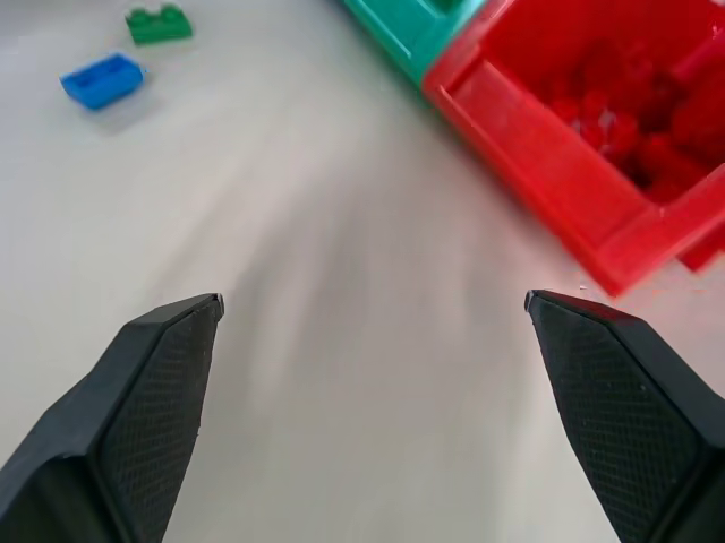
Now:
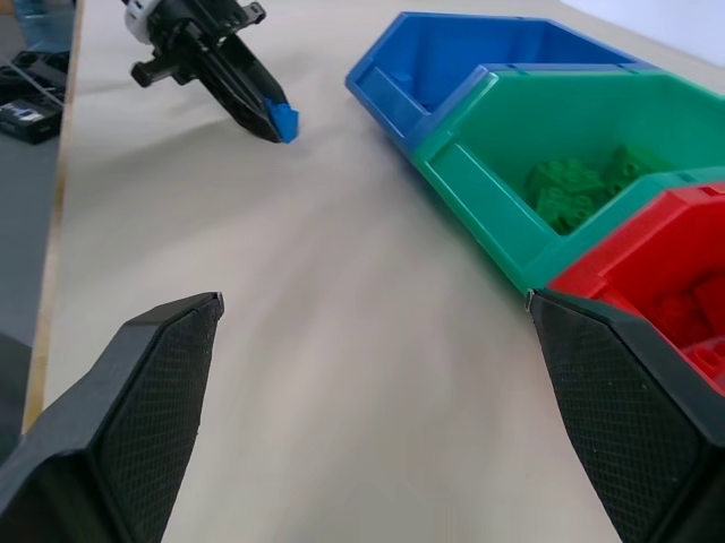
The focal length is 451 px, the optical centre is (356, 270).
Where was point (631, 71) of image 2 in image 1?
out of view
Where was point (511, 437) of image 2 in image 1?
[397, 218]
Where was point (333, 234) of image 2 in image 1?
[242, 66]
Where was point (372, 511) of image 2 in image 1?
[263, 277]
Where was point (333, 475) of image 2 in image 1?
[230, 254]
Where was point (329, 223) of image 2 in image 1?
[238, 56]
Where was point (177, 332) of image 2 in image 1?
on the gripper
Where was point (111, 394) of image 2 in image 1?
on the gripper
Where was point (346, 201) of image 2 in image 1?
[256, 36]
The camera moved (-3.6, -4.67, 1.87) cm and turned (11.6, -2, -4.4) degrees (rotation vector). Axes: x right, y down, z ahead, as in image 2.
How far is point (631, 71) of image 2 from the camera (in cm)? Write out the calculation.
Match in image 1: out of view, so can't triangulate
Depth by eye ≈ 28.3 cm
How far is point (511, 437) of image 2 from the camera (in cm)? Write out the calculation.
Match in image 1: (397, 218)
Lens distortion: small
Corrected for the turn = (397, 218) rotated by (-11.6, 2, 4.4) degrees = (413, 313)
Shift in y = 313 - 437 = -124 px
Pixels from centre = 313 - 270 = 43 px
Depth = (focal length · move down - pixels from centre · move ahead) / shift = (451 · (-4.67) - 43 · 1.87) / (-124) = (-2106.17 - 80.41) / (-124) = -2186.58 / (-124) = 17.6 cm
